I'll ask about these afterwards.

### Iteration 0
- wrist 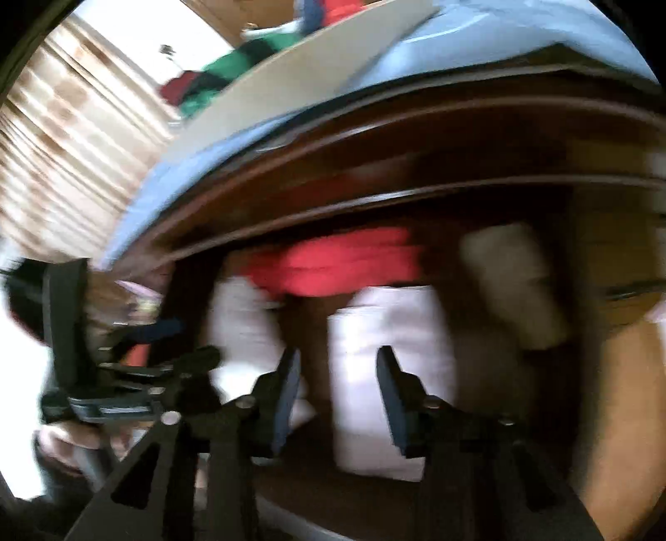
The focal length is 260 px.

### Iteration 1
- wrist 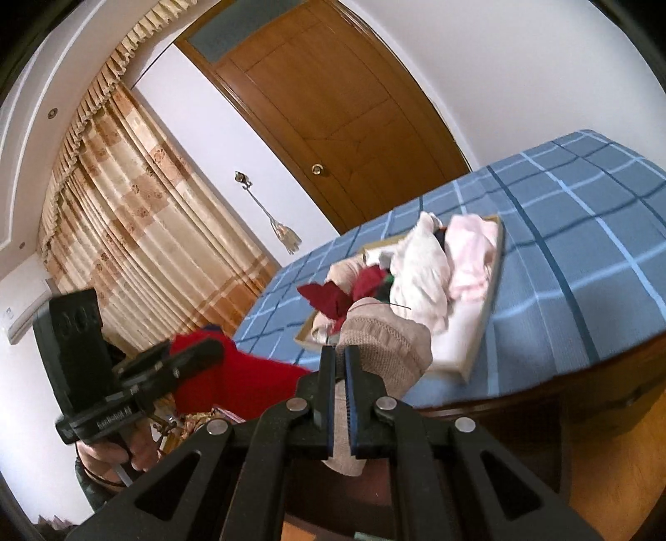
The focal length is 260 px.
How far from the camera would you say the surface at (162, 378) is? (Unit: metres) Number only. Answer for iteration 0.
0.127

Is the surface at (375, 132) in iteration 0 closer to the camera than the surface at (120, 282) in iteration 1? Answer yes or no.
Yes.

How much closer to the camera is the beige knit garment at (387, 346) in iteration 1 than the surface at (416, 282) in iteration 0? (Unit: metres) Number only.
0.051

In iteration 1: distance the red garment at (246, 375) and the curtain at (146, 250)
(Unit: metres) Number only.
1.806

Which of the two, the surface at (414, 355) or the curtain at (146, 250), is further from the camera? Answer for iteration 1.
curtain at (146, 250)

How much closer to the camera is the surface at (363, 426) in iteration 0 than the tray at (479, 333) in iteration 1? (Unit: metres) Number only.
0.065

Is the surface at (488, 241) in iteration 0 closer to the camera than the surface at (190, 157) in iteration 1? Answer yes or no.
Yes.

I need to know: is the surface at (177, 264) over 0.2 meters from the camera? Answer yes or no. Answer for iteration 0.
Yes.

